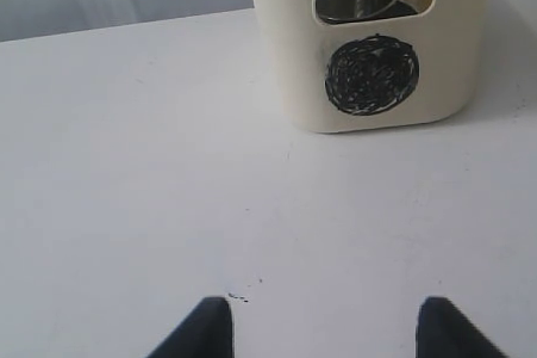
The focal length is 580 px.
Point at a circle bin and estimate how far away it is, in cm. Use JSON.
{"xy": [383, 71], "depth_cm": 38.6}
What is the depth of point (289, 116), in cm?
44.2
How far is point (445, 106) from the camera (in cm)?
42.1
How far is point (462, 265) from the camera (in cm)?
32.0
